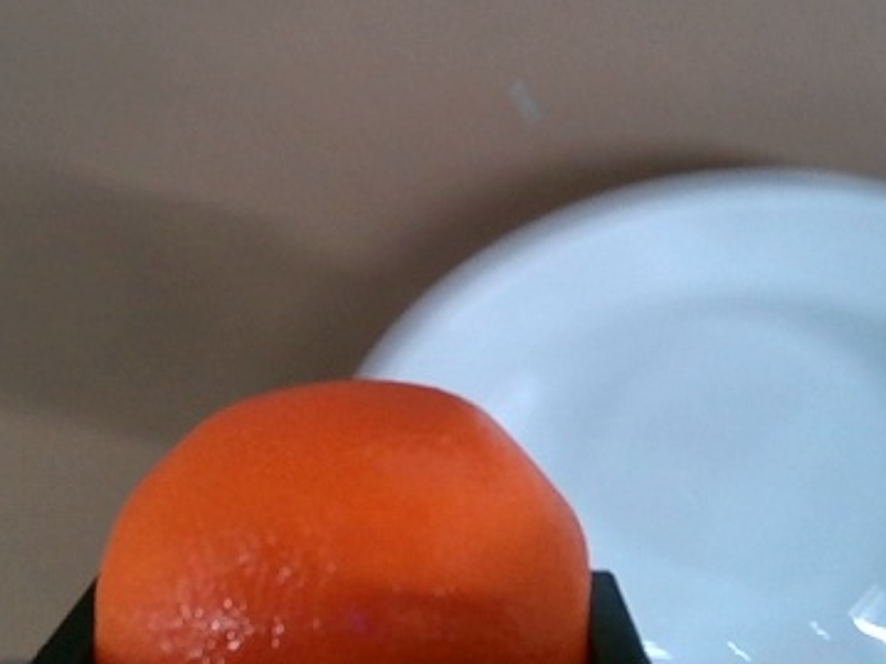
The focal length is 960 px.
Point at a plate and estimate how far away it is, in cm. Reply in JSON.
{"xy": [837, 428], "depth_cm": 25.7}
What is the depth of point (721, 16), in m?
0.228
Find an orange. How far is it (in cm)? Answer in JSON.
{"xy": [344, 591], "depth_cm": 11.8}
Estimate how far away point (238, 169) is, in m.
0.247
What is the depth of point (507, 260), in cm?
23.1
